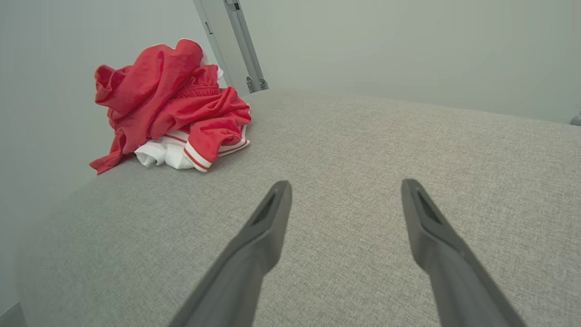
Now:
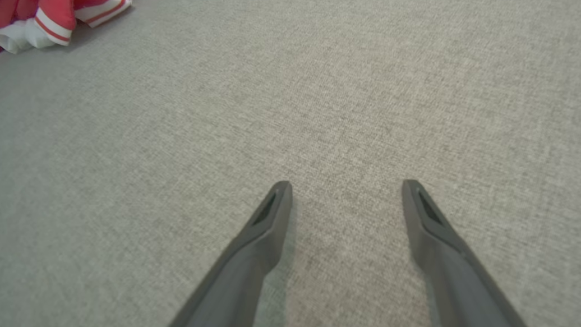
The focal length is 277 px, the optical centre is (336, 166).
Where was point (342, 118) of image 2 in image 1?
hidden
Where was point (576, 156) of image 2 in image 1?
out of view
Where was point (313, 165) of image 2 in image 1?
[421, 279]
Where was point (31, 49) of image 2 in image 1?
[166, 167]
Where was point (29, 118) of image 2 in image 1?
[185, 227]
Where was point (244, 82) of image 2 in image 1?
[357, 215]
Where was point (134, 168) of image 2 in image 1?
[291, 274]
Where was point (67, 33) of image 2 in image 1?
[208, 164]
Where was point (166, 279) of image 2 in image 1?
out of view
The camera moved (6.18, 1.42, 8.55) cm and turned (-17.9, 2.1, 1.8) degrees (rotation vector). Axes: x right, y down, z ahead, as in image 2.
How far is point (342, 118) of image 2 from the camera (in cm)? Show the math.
Same point in image 1: hidden, so can't triangulate
Depth ≈ 12.9 cm
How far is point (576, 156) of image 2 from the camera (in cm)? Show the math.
Same point in image 1: out of view, so can't triangulate
Depth ≈ 10.0 cm
